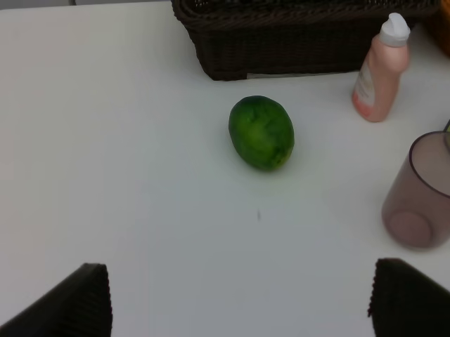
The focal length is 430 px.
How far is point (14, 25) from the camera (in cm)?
60.3
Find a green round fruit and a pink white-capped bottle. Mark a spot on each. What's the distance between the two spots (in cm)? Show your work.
Green round fruit: at (260, 133), depth ≈ 42.1 cm
Pink white-capped bottle: at (380, 74), depth ≈ 44.2 cm
Offset across the image ≈ 13.9 cm
Depth offset = 44.2 - 42.1 = 2.1 cm
Straight-line distance = √(offset across the image² + depth offset²) = √(13.9² + 2.1²) = 14.1 cm
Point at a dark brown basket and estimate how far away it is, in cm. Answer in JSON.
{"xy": [302, 42], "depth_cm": 48.7}
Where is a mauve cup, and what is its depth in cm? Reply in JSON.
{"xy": [422, 193], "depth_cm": 33.4}
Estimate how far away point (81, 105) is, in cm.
51.0
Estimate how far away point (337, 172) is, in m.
0.454
